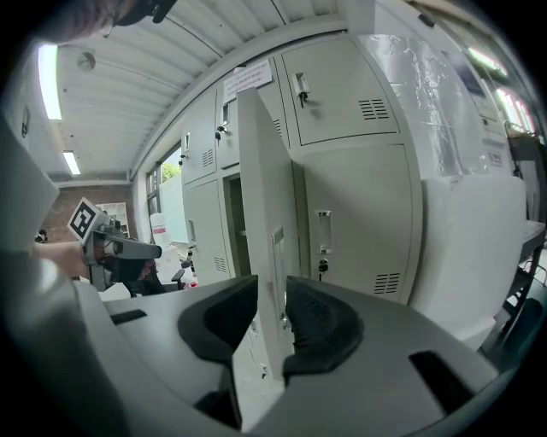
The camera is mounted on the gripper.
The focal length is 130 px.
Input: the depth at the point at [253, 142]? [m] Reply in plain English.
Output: The distance from the camera to the point at [253, 142] is 0.105 meters.
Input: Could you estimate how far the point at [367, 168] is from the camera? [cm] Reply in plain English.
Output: The point at [367, 168] sits 25.3 centimeters from the camera.
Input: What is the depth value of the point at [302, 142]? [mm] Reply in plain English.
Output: The point at [302, 142] sits 314 millimeters from the camera.
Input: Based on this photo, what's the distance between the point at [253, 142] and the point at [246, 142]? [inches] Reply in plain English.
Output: The segment joining the point at [253, 142] and the point at [246, 142] has a length of 0.3 inches.
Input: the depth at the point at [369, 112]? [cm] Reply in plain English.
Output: The point at [369, 112] appears at a camera distance of 22.6 centimeters.
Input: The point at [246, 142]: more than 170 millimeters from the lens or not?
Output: No.
